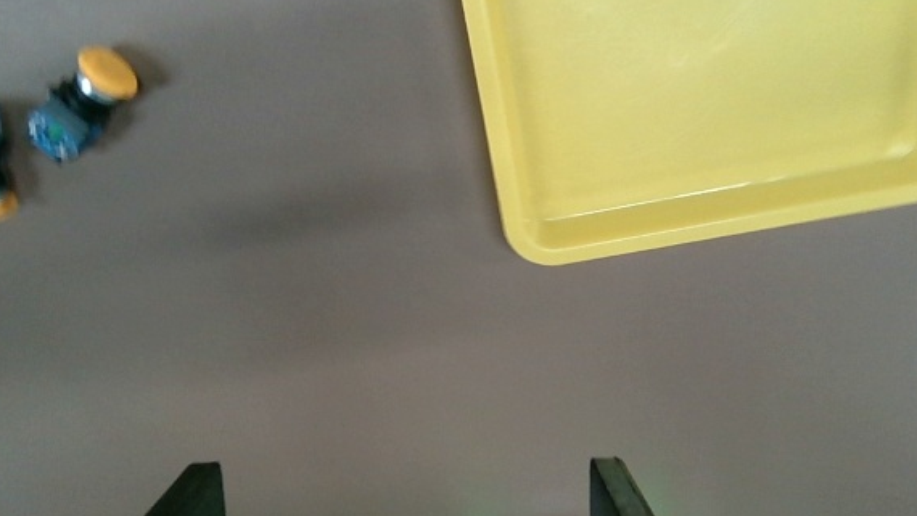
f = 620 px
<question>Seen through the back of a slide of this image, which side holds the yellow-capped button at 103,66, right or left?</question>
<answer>right</answer>
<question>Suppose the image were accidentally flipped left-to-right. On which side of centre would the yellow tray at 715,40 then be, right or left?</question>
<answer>left</answer>
